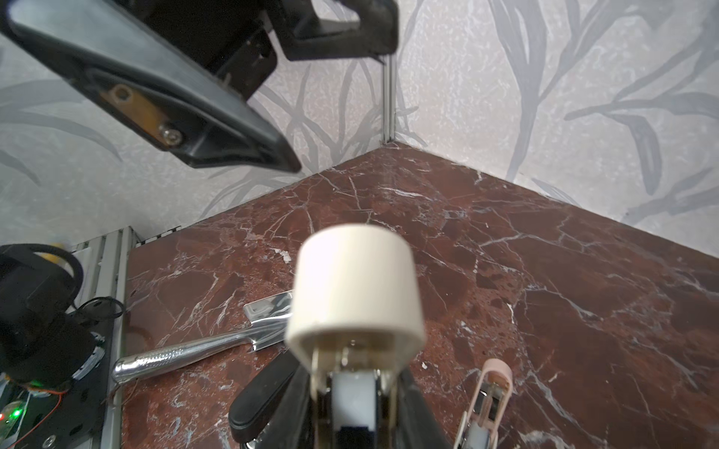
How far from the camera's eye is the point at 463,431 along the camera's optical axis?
0.716 ft

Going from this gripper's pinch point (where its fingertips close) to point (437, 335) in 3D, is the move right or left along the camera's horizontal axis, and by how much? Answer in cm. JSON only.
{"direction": "right", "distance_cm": 10.6}

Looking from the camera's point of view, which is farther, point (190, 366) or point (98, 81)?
point (190, 366)

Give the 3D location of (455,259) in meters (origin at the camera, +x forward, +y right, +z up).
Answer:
(0.392, 0.163, -0.049)

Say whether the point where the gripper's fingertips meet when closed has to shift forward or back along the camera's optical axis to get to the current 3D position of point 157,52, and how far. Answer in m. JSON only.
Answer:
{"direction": "back", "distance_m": 0.028}

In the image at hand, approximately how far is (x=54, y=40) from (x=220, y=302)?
362 mm

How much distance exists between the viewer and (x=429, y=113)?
0.69 metres

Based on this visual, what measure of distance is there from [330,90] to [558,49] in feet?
1.58

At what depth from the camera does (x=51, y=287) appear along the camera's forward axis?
0.26 metres

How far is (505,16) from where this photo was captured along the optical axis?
18.60 inches

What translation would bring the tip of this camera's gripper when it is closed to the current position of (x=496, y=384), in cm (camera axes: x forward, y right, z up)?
(11.2, 12.1, -7.0)

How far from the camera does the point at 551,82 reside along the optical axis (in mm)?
455

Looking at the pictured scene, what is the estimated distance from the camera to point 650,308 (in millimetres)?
305

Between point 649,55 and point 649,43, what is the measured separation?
0.01 m

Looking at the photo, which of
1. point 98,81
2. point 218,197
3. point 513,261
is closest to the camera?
point 98,81

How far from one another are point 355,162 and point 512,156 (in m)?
0.37

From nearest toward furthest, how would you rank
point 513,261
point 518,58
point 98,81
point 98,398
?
1. point 98,81
2. point 98,398
3. point 513,261
4. point 518,58

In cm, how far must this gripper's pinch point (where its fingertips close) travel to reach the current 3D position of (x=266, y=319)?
25.7

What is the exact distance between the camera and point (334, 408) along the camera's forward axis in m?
0.07

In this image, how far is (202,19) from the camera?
0.11m

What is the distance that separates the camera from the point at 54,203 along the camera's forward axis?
0.48m

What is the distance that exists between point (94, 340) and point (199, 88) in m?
0.41

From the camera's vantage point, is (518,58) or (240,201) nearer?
(518,58)

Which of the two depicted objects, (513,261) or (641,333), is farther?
(513,261)

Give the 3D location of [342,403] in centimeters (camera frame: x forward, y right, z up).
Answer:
(6.9, -0.2, -4.5)

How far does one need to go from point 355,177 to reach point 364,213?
14.7 centimetres

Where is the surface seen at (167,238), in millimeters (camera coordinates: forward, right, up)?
(508, -365, -22)
